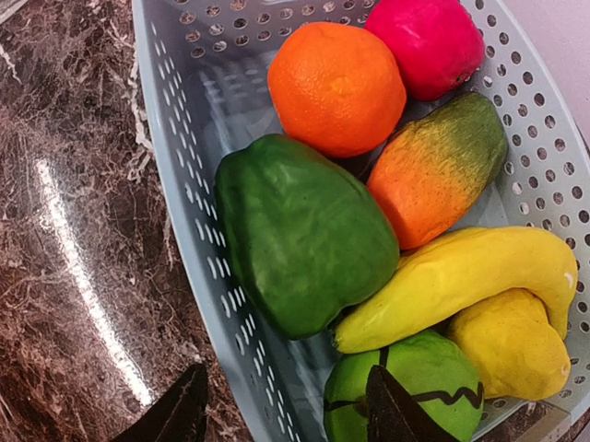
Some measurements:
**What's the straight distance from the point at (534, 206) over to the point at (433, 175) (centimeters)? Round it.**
I get 10 cm.

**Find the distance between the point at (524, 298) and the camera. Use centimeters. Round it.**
Maybe 14 cm.

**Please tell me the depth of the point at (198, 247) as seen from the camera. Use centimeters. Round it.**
Somewhere near 10 cm.

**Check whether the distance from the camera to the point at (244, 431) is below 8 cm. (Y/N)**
N

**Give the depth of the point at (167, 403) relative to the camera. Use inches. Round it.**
Its depth is about 3 in.

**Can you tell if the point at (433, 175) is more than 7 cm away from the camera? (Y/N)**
Y

